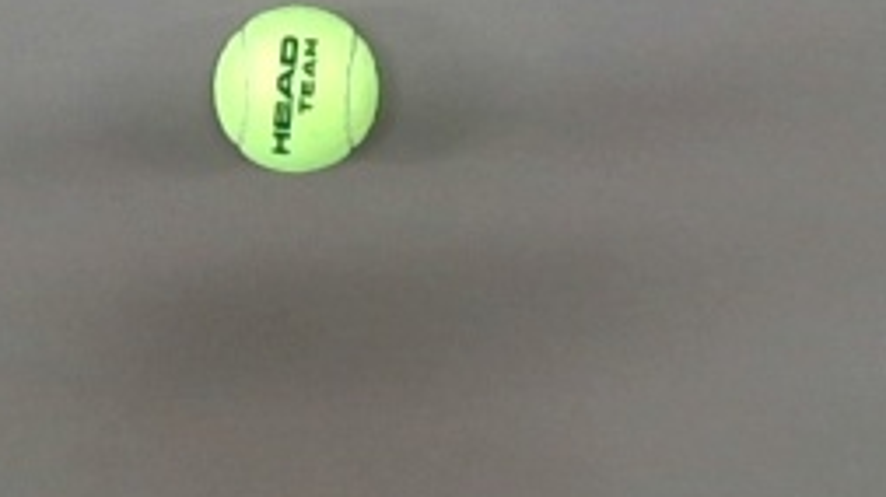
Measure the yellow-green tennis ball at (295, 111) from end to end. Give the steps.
Actual size ≈ 6.3 cm
Edges: (295, 8), (295, 169)
Size in the image = 169 − 8 = 161 px
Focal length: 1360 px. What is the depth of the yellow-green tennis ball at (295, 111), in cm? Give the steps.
Distance from the camera = focal length × actual size / size in the image = 1360 × 6.3 / 161 = 53.2 cm
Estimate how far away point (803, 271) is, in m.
0.596
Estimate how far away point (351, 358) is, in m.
0.604
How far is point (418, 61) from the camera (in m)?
0.580
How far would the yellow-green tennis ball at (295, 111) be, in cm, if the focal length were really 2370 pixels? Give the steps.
Distance from the camera = focal length × actual size / size in the image = 2370 × 6.3 / 161 = 92.7 cm
